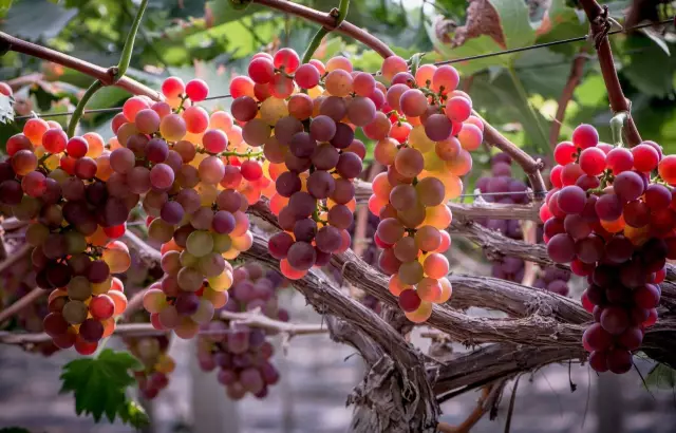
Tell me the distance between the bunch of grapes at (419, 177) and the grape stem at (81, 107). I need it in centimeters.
34.6 cm.
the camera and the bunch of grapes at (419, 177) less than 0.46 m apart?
Nope.
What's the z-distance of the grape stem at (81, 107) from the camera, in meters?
1.099 m.
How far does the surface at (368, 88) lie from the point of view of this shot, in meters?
1.023 m.
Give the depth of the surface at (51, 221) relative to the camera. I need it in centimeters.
106.3 cm.
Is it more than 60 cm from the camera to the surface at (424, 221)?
Yep.
